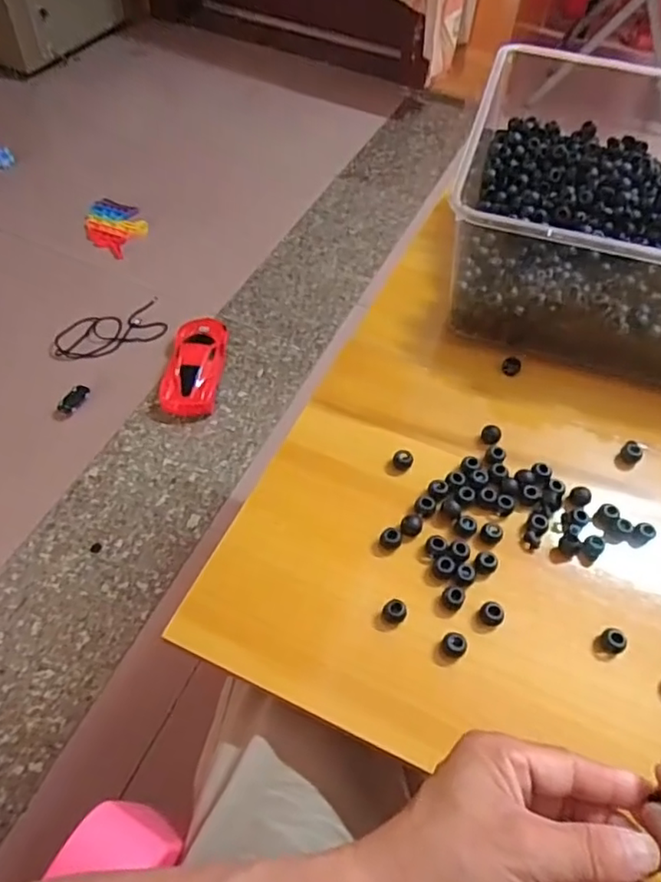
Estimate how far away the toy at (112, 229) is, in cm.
142.0
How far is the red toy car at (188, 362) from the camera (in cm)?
115.1
